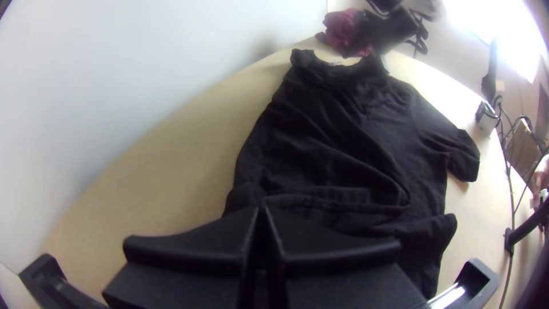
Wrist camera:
[request] If I drew a straight line from pixel (315, 106) to the t-shirt at (343, 137), how long would it be? Reply in plain English.
[reply] Close to 8.1 centimeters.
[request] Estimate how far from the lens pixel (273, 123) is. Reply in plain English.
[reply] About 30.4 centimeters.
[request] Out of the t-shirt at (343, 137) and pixel (315, 106), which one is the farther away? Reply in plain English.
[reply] Looks like pixel (315, 106).
[request] depth from camera for pixel (298, 64)
Reply in plain English.
[reply] I'd estimate 41.3 centimeters.
[request] From the camera's point of view, is pixel (174, 216) more than 20 centimeters away? Write 1 for yes and 0 for no.
[reply] 1
